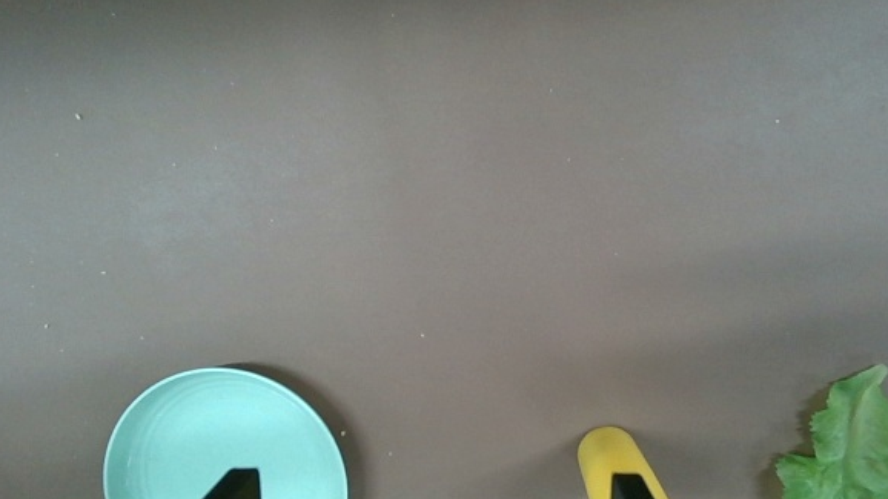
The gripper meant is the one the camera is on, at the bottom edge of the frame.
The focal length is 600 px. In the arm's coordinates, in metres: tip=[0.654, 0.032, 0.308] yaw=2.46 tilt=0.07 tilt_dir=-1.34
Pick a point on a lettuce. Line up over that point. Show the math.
Lettuce: at (853, 475)
Going straight down, the gripper lands at: (485, 317)
Gap right in the picture ≈ 0.286 m
Gap up in the picture ≈ -0.126 m
Picture right, in the arm's axes = (cos(yaw), sin(yaw)) = (cos(2.46), sin(2.46)) = (-0.777, 0.630)
Picture up, in the arm's axes = (-sin(yaw), cos(yaw)) = (-0.630, -0.777)
Move = gap right × picture right + gap up × picture up = 0.286 × (-0.777, 0.630) + (-0.126) × (-0.630, -0.777) = (-0.143, 0.278) m
Goal = tip + move = (0.654, 0.032) + (-0.143, 0.278) = (0.511, 0.310) m
Length of the move = √((-0.143)² + 0.278²) = 0.313 m
Lined up before moving (within 0.02 m)? 0.313 ≥ 0.02, so no
